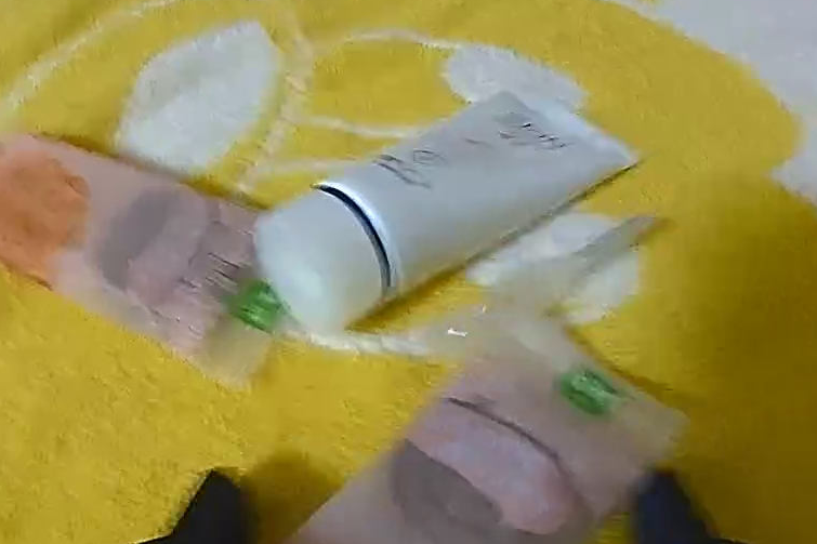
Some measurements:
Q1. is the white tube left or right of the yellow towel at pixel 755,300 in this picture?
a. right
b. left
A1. b.

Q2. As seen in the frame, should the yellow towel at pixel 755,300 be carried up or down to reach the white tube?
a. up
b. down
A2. a.

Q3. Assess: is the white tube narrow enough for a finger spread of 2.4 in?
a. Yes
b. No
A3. a.

